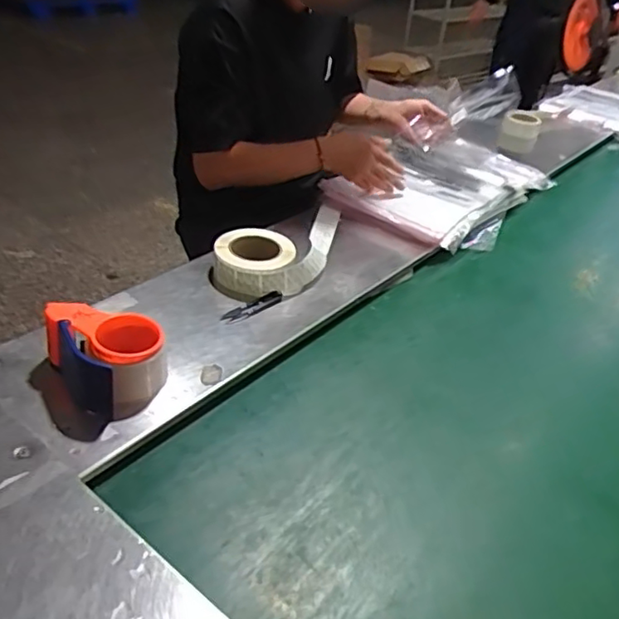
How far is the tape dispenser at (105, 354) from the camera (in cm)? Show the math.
Endpoints: (50, 361), (167, 361)
Actual size ~ 13.7 cm
Apparent size = 167 - 50 = 117 px
Focal length ~ 610 px
Depth = focal length * actual size / apparent size = 610 * 13.7 / 117 = 71.4 cm
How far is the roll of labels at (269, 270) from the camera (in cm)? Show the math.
Endpoints: (211, 279), (332, 242)
Actual size ~ 20.8 cm
Apparent size = sqrt((332 - 211)**2 + (279 - 242)**2) = 127 px
Depth = focal length * actual size / apparent size = 610 * 20.8 / 127 = 99.9 cm
